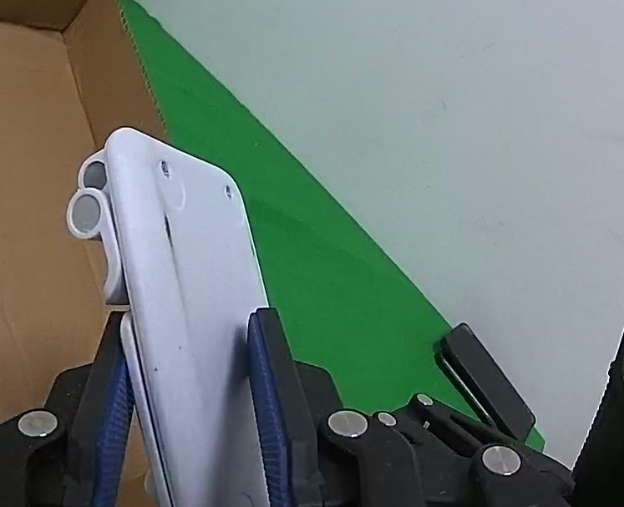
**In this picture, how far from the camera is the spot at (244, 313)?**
13.5 centimetres.

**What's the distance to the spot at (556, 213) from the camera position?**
58.4 centimetres.

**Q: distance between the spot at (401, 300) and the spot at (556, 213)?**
22.2 centimetres.

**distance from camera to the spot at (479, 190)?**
62.4 centimetres.

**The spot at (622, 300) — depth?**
56.3 centimetres.

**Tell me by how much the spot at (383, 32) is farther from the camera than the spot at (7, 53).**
34.2 centimetres.

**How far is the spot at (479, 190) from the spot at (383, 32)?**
23.8 centimetres.

